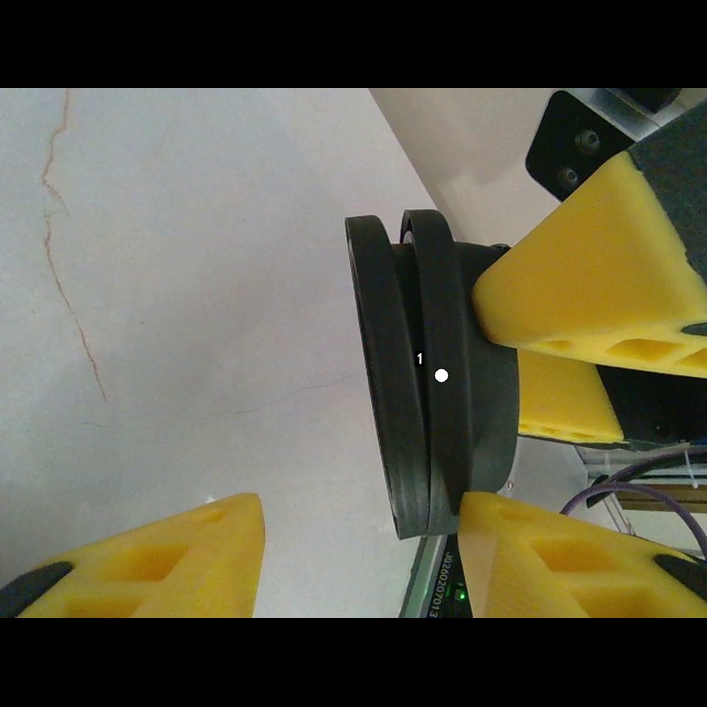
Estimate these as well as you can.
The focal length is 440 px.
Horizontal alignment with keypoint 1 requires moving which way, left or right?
Right.
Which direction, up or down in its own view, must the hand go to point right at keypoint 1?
Up.
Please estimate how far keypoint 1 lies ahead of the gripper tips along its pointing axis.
7 mm.
